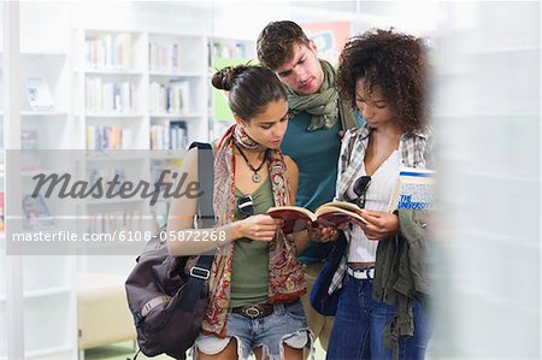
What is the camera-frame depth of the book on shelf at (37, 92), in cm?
859.0
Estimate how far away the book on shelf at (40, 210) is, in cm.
854.9
